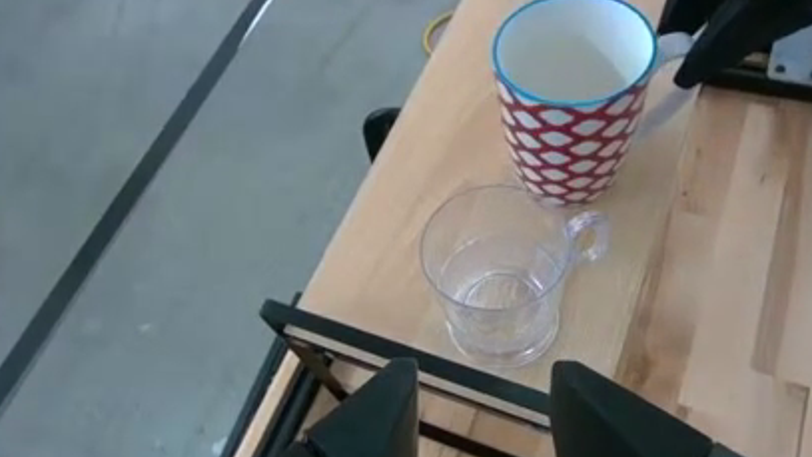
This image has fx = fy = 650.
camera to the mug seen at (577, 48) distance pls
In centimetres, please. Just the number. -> 34.9
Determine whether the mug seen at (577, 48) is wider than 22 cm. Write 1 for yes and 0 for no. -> 0
